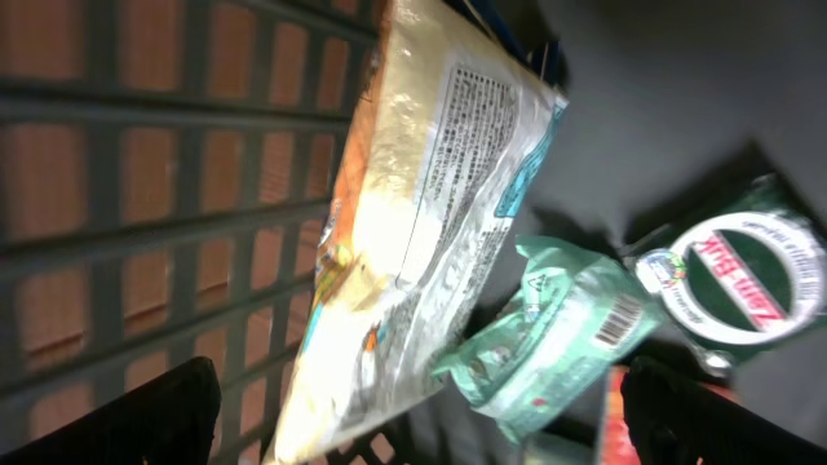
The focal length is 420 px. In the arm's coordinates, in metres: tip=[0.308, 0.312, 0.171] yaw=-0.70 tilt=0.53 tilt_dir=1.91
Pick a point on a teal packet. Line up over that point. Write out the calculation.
Teal packet: at (582, 314)
Going straight down, the gripper lands at: (527, 260)
Offset right in the image ≈ 0.027 m
Offset up in the image ≈ -0.021 m
Image right, in the arm's axes = (cos(yaw), sin(yaw)) = (cos(-0.70), sin(-0.70)) = (0.765, -0.644)
Image up, in the arm's axes = (-sin(yaw), cos(yaw)) = (0.644, 0.765)
Move = offset right × image right + offset up × image up = 0.027 × (0.765, -0.644) + (-0.021) × (0.644, 0.765) = (0.007, -0.033) m
Goal = tip + move = (0.308, 0.312) + (0.007, -0.033) = (0.315, 0.279) m
Length of the move = √(0.007² + (-0.033)²) = 0.034 m
Lined up to begin with (within 0.02 m)? 0.034 ≥ 0.02, so no
